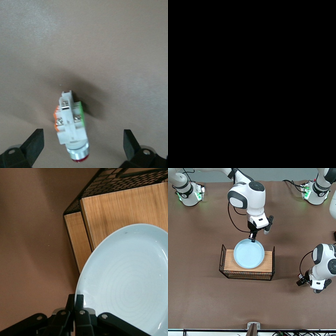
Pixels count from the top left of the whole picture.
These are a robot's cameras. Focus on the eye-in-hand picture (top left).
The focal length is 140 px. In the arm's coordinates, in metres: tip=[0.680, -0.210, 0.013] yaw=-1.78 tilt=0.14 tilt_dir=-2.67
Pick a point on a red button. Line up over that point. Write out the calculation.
Red button: at (71, 129)
Where the gripper would land: (83, 136)
Gap right in the image ≈ -0.013 m
Gap up in the image ≈ 0.021 m
Image right, in the arm's axes = (cos(yaw), sin(yaw)) = (cos(-1.78), sin(-1.78)) = (-0.208, -0.978)
Image up, in the arm's axes = (-sin(yaw), cos(yaw)) = (0.978, -0.208)
Move = gap right · image right + gap up · image up = -0.013 · (-0.208, -0.978) + 0.021 · (0.978, -0.208) = (0.023, 0.008) m
New position = tip + move = (0.680, -0.210) + (0.023, 0.008) = (0.703, -0.202) m
Length of the move = √(0.023² + 0.008²) = 0.024 m
Lined up before moving (within 0.02 m)? 0.024 ≥ 0.02, so no
